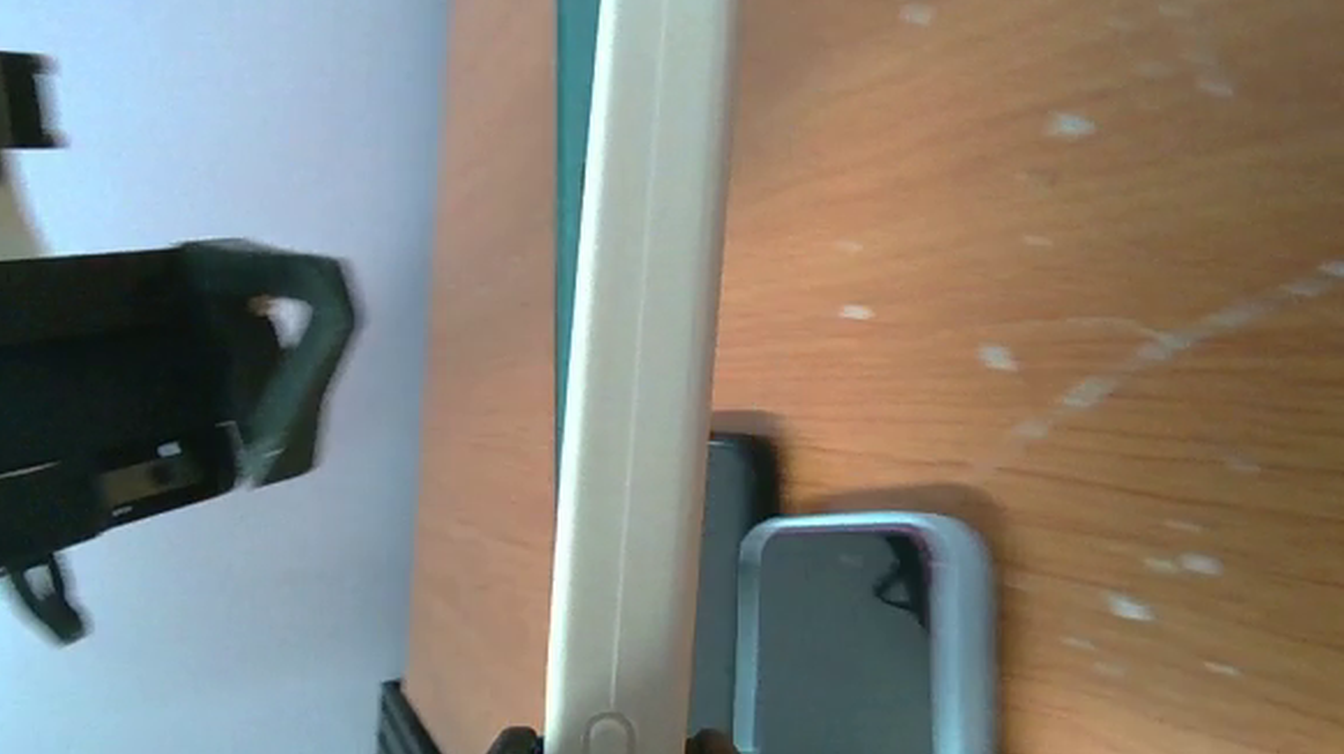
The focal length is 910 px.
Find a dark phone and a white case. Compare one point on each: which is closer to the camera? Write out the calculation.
Dark phone: pixel (739, 498), depth ≈ 25.5 cm
White case: pixel (667, 5), depth ≈ 7.5 cm
Compare the depths: 7.5 < 25.5
Closer: white case
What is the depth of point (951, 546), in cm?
18.2
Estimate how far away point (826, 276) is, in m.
0.24
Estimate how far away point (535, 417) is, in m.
0.45
